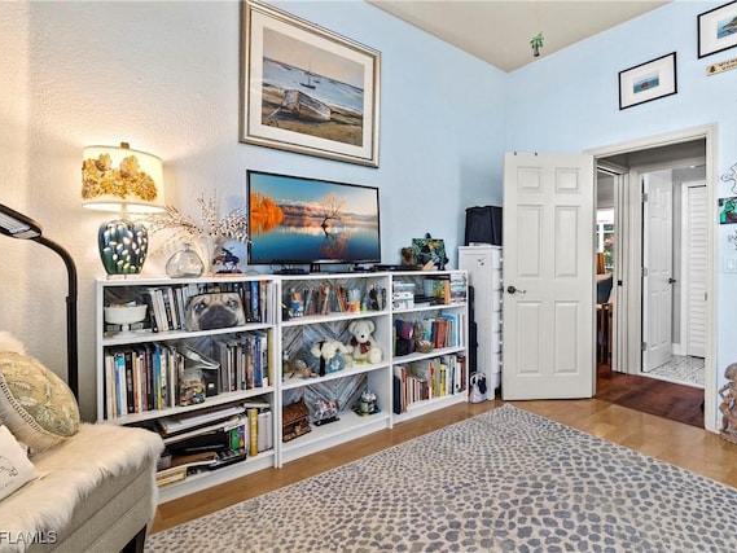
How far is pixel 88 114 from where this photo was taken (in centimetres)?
200

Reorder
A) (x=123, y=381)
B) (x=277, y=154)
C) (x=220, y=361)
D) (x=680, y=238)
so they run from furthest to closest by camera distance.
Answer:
(x=680, y=238) → (x=277, y=154) → (x=220, y=361) → (x=123, y=381)

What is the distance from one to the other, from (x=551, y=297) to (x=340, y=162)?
6.76 ft

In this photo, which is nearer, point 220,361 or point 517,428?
point 220,361

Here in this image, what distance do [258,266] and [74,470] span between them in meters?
1.44

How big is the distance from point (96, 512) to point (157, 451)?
258 mm

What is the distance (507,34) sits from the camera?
131 inches

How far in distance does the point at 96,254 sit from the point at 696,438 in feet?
12.3

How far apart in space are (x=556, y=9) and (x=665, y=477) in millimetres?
3289

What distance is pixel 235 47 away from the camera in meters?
2.41

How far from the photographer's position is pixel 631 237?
3.86 m

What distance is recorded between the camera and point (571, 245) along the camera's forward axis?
3.25 metres

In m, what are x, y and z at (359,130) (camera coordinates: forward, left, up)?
(2.93, 0.06, 1.09)

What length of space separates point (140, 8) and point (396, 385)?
269 cm

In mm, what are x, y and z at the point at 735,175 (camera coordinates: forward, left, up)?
(2542, -2461, 678)

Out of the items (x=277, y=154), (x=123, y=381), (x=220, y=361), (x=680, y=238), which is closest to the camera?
(x=123, y=381)

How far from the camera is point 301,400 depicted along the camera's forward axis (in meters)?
2.58

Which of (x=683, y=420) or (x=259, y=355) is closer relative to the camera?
(x=259, y=355)

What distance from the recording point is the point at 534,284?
128 inches

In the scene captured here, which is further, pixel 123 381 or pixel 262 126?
pixel 262 126

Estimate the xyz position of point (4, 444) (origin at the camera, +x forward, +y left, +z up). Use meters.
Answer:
(1.15, 1.03, -0.48)

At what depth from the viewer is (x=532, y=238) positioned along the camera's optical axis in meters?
3.26

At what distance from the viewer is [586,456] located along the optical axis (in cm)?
225
